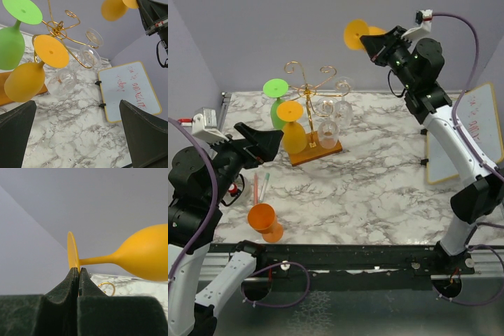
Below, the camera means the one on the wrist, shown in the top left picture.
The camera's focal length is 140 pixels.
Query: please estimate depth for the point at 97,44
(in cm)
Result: approximately 40.1 cm
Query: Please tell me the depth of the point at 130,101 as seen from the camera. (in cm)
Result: approximately 76.0 cm
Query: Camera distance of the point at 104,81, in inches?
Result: approximately 34.2 in
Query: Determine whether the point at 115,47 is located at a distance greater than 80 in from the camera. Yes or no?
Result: no
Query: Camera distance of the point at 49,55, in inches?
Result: approximately 10.2 in
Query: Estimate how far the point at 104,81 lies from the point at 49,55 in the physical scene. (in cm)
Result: approximately 64.0 cm
